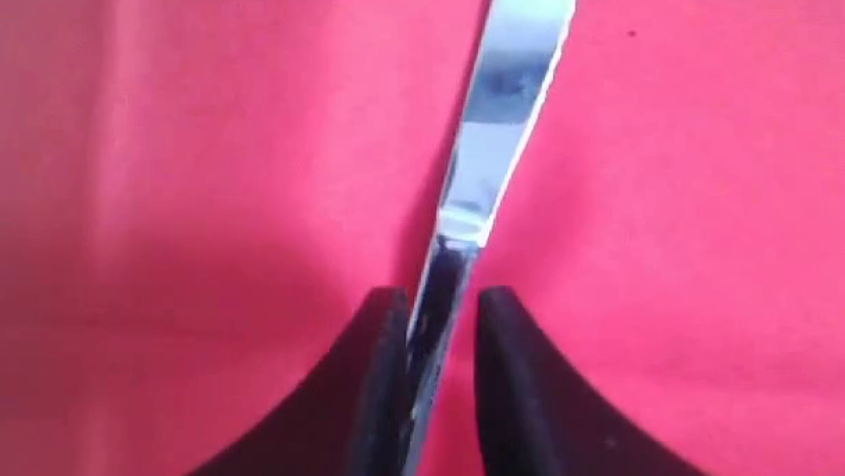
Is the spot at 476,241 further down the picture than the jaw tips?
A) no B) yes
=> A) no
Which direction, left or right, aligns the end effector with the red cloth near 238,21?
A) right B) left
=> B) left
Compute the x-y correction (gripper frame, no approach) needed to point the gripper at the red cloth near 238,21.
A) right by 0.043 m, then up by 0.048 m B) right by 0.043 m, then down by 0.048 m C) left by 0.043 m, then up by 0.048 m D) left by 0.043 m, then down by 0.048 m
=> C) left by 0.043 m, then up by 0.048 m
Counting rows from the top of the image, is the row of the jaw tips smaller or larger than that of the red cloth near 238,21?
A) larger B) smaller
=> A) larger
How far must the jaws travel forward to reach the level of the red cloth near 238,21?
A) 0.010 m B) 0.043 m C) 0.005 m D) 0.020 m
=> B) 0.043 m
